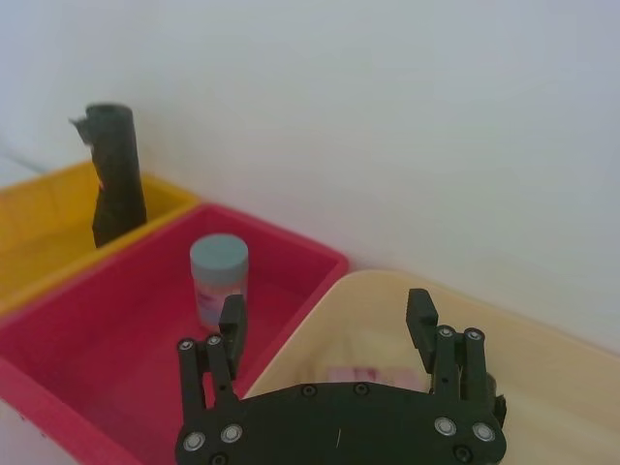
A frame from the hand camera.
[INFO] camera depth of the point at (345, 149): 33.2 cm
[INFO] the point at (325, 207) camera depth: 36.9 cm
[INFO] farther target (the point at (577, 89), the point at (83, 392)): the point at (83, 392)
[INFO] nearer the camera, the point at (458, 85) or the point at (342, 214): the point at (458, 85)
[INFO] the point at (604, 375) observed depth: 29.2 cm
